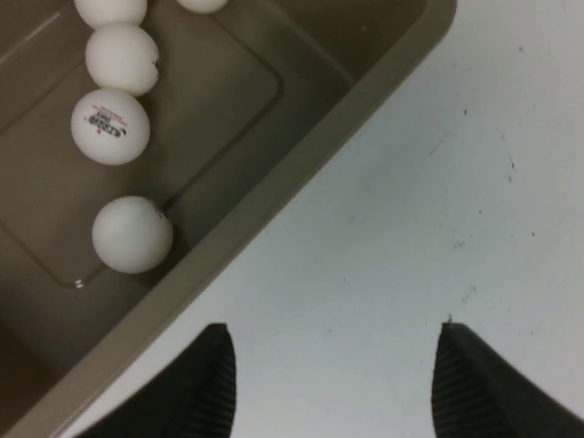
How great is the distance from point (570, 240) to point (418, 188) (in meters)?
0.099

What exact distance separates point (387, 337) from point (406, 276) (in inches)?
1.48

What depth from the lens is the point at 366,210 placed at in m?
0.331

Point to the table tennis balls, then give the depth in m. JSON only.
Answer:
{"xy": [132, 233], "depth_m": 0.280}

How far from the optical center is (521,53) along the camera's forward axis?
0.364 meters

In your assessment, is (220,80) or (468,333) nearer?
(468,333)

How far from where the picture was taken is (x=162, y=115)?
33.7 cm

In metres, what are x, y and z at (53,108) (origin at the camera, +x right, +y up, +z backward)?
(-0.140, 0.065, -0.334)

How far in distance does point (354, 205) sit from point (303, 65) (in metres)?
0.097

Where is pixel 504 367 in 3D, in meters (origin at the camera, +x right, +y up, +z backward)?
(0.037, -0.026, -0.093)

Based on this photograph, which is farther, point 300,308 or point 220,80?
point 220,80

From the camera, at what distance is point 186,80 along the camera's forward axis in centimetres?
34.4

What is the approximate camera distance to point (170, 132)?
1.095 ft

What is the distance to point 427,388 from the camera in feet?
0.996

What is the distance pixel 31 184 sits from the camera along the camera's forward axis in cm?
32.1

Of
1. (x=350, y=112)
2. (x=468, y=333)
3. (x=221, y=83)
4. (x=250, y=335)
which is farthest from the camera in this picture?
(x=221, y=83)

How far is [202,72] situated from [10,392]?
0.205 m

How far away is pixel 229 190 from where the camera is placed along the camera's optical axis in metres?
0.325
